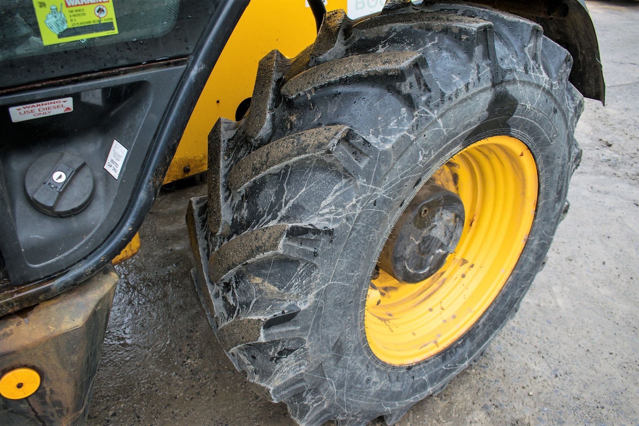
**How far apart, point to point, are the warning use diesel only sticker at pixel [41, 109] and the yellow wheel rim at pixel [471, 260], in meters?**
Approximately 1.121 m.

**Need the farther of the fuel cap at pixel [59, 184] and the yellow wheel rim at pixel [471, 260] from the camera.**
The yellow wheel rim.

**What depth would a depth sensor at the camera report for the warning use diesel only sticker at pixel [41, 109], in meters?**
Approximately 0.922 m.

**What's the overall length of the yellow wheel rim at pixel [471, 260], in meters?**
Approximately 0.648 m.

